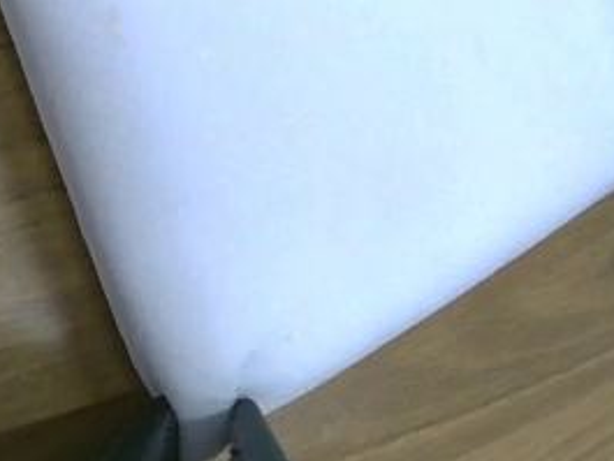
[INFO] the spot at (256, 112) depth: 140 millimetres
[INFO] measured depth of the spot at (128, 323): 137 millimetres
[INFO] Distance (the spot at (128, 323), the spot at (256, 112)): 38 millimetres
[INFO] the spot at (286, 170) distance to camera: 144 millimetres
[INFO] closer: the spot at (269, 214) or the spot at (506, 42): the spot at (269, 214)
